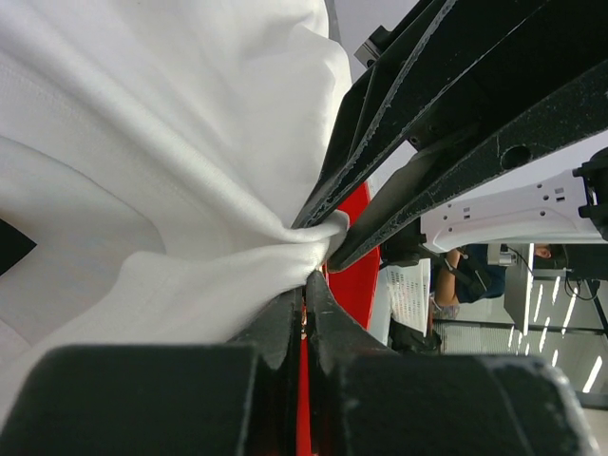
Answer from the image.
The lateral correction needed for the small black fabric tag seen at (15, 244) is to the left.
The depth of the small black fabric tag seen at (15, 244) is 14.6 cm.
